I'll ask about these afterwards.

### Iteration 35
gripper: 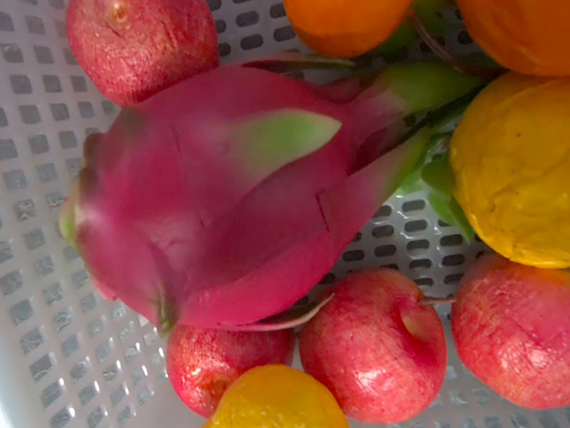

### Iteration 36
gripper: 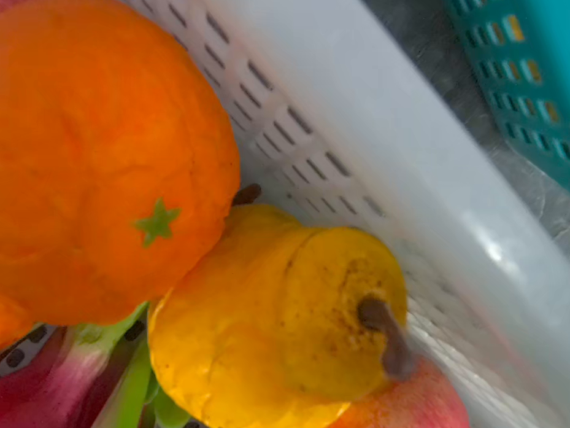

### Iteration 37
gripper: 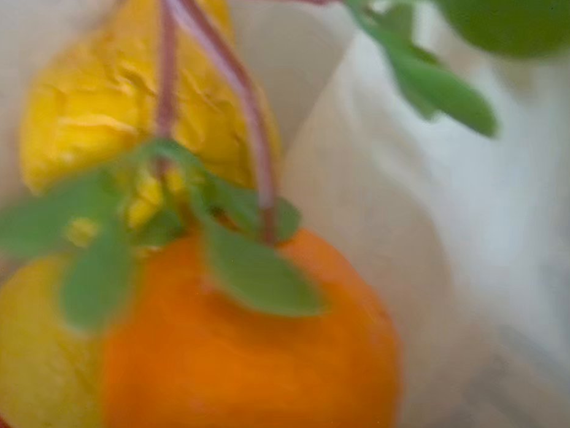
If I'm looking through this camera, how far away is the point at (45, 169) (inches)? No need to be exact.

4

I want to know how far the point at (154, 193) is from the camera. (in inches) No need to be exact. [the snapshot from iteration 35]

5

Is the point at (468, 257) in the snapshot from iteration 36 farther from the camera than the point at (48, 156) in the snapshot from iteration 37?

no

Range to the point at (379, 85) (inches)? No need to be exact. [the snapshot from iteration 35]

6

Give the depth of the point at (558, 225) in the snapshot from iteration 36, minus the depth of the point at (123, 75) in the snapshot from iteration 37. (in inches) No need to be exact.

3

